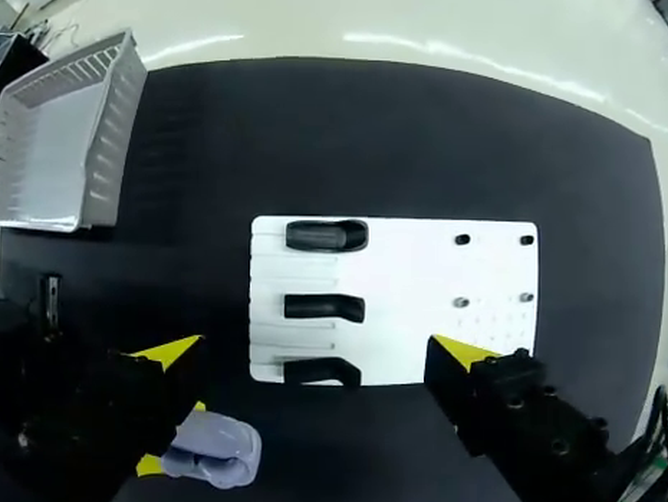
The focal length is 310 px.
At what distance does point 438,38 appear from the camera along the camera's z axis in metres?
0.296

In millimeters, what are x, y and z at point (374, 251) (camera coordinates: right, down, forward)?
(36, 0, 273)

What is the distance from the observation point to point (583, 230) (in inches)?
11.05

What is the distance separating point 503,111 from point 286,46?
0.875 feet

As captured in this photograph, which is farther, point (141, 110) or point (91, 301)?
point (141, 110)

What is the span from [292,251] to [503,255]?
209mm

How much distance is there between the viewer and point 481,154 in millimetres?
285

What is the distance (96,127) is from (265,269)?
221mm

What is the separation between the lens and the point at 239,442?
9.5 centimetres

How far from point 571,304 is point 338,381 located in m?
0.280

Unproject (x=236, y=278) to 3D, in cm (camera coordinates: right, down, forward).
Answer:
(-9.1, 2.6, 27.3)

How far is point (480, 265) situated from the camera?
0.274m

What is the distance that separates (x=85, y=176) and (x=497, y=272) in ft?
1.350

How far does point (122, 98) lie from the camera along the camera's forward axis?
25.1cm

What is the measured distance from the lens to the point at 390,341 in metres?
0.267

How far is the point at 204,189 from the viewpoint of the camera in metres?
0.279

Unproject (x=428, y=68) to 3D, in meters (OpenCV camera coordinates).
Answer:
(0.111, -0.209, 0.293)

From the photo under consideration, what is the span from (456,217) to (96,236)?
39.2 centimetres

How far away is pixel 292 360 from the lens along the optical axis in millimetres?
265
